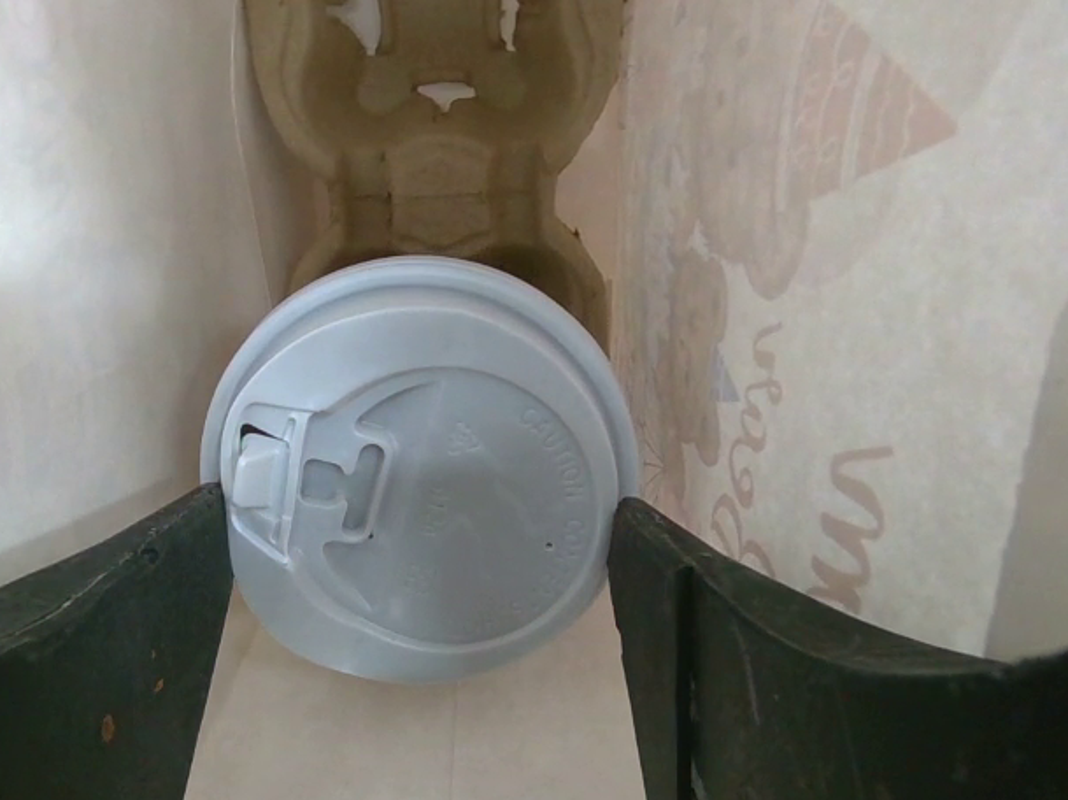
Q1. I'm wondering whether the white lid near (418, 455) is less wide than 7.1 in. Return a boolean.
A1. true

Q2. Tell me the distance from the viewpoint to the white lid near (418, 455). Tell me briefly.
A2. Depth: 5.5 in.

